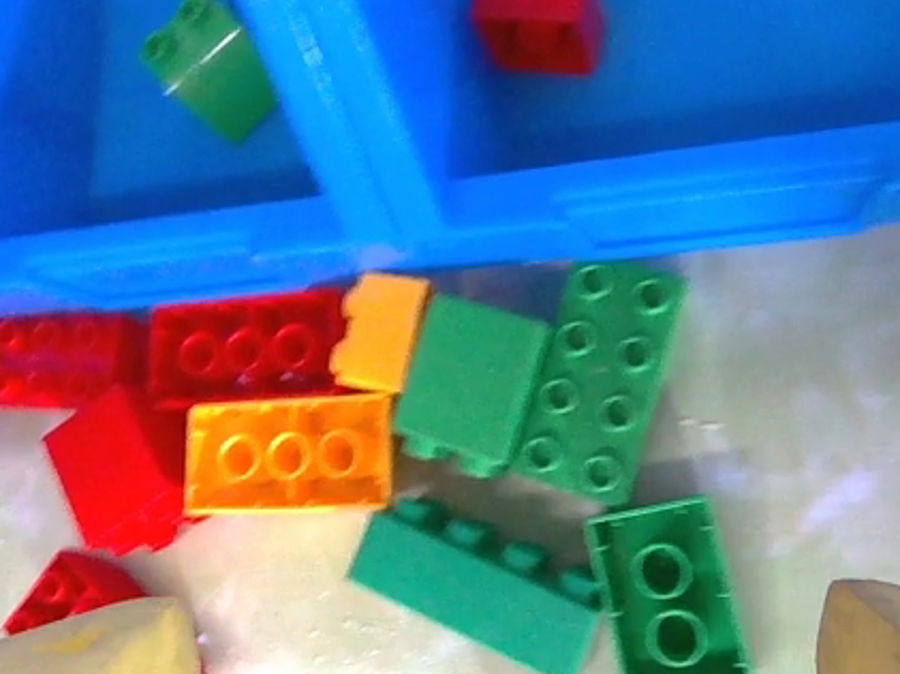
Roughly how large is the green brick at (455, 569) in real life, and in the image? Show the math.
Real span ~ 6.3 cm
Edges: (367, 527), (593, 635)
Apparent span = sqrt((593 - 367)**2 + (635 - 527)**2) = 250 px
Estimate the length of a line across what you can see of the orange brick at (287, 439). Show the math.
Real span ~ 3.1 cm
Edges: (286, 399), (290, 508)
Apparent span = sqrt((290 - 286)**2 + (508 - 399)**2) = 109 px
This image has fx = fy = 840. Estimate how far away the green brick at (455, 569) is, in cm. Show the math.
Distance = focal length * real span / apparent span = 840 * 6.3 / 250 = 21.2 cm
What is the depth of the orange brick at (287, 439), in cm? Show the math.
Distance = focal length * real span / apparent span = 840 * 3.1 / 109 = 23.9 cm
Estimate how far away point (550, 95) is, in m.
0.261
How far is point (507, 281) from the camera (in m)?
0.252
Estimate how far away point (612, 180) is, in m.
0.194
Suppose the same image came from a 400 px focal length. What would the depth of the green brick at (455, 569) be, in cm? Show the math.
Distance = focal length * real span / apparent span = 400 * 6.3 / 250 = 10.1 cm
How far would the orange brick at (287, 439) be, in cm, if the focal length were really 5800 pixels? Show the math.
Distance = focal length * real span / apparent span = 5800 * 3.1 / 109 = 165.0 cm
